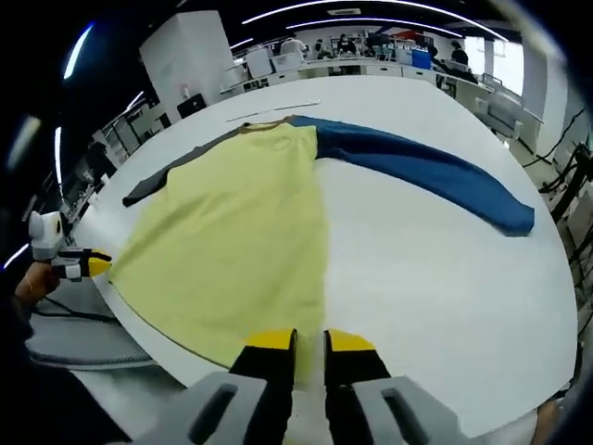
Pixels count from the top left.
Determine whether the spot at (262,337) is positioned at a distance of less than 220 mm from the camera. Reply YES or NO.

YES

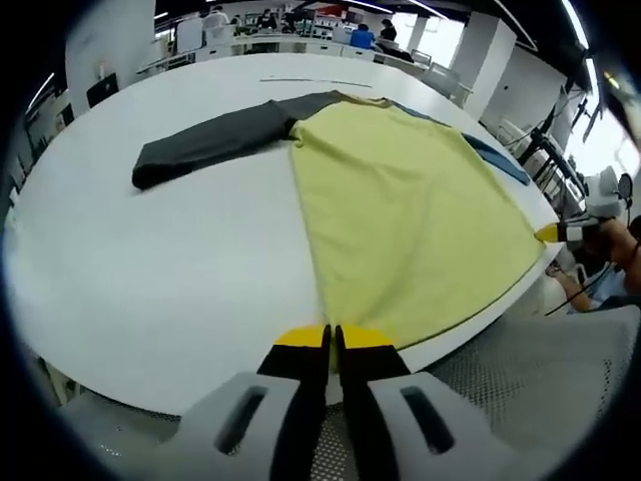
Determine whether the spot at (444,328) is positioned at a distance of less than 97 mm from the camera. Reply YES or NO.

NO

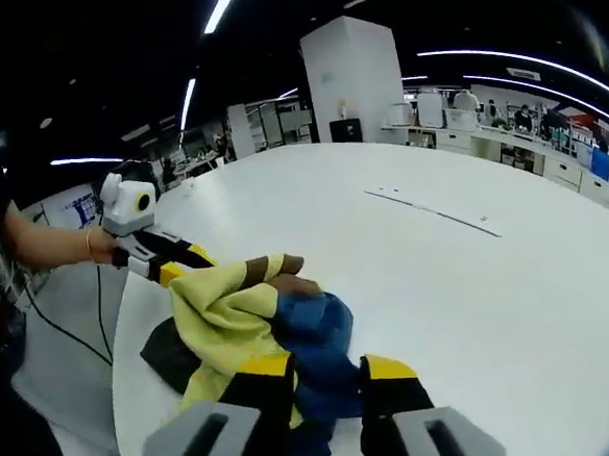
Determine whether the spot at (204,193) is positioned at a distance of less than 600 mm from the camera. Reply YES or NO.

NO

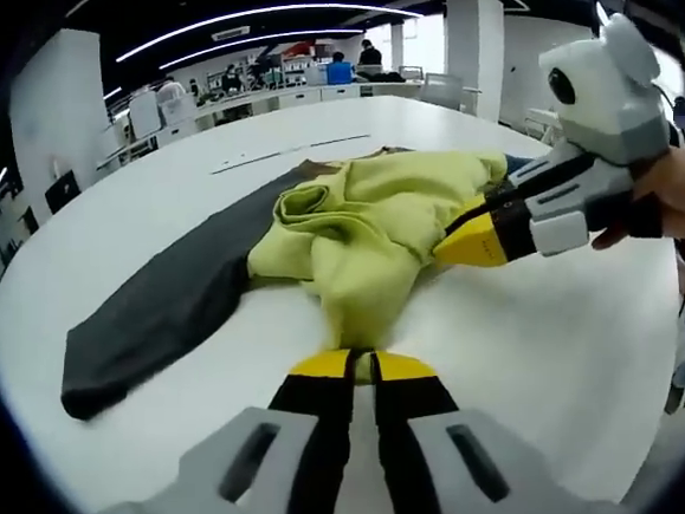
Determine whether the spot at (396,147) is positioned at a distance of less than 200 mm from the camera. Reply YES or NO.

NO

